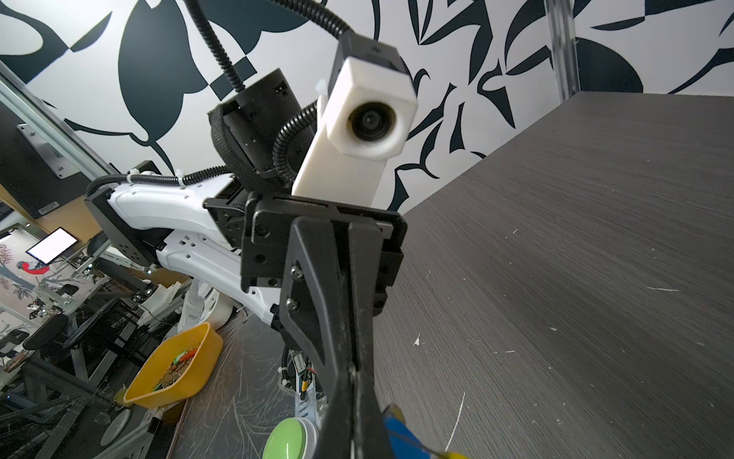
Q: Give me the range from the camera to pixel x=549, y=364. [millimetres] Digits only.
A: 323
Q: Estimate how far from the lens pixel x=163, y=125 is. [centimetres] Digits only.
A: 54.9
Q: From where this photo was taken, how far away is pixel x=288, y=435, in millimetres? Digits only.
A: 377
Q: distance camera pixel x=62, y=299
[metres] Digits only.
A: 2.349
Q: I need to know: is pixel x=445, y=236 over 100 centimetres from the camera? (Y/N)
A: N
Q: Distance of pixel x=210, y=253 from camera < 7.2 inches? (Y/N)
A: N
